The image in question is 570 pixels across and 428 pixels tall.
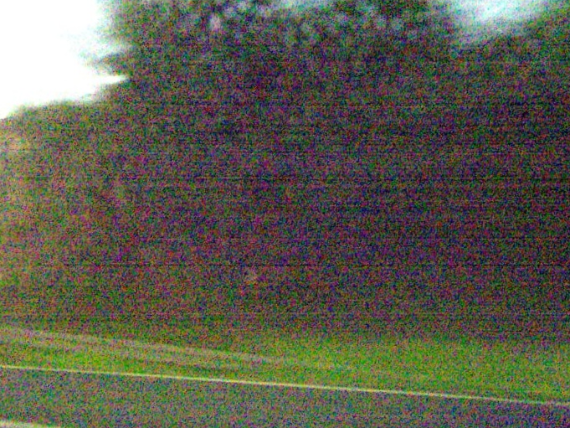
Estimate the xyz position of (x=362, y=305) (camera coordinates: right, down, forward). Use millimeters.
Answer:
(1686, 1891, 17552)

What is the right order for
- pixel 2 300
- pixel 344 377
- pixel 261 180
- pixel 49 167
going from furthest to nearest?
pixel 49 167, pixel 2 300, pixel 261 180, pixel 344 377

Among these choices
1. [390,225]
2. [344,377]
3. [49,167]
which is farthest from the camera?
[49,167]

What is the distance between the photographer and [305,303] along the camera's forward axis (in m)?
18.3

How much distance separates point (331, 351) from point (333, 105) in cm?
798

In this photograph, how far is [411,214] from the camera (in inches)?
742

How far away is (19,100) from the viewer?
2828 centimetres

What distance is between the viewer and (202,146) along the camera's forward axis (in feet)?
75.4

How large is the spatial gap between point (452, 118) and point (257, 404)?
1060 centimetres

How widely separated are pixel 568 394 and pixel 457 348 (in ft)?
11.6

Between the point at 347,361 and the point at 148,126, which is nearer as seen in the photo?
the point at 347,361

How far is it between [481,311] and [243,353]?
15.6 ft

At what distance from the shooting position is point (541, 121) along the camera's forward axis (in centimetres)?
1752

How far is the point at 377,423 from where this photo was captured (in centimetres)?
855

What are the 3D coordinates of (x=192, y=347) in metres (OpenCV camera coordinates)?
(-1.86, 2.61, 16.82)

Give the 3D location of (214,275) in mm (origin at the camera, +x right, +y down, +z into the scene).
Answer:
(-1740, 1501, 21043)

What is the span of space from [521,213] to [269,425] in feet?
32.7

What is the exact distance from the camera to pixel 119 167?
2451 centimetres

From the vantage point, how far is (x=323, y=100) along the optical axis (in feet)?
69.9

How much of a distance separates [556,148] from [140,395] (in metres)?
11.0

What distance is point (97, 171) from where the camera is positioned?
23.6 m

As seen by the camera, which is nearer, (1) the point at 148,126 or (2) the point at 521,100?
(2) the point at 521,100

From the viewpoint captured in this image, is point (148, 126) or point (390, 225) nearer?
point (390, 225)
